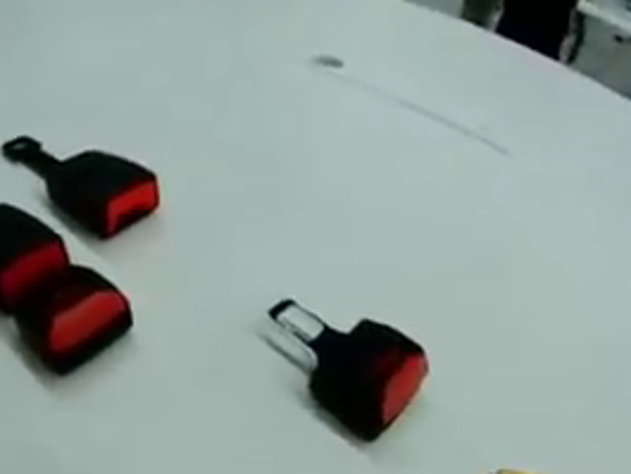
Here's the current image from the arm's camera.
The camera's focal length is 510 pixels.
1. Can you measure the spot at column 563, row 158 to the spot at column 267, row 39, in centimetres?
42.5 cm
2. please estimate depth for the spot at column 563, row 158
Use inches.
22.1 in
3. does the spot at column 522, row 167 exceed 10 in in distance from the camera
yes
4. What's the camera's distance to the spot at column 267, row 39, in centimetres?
67.0 cm
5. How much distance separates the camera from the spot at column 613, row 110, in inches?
31.5 in
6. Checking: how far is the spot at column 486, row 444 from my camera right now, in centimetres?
25.0 cm
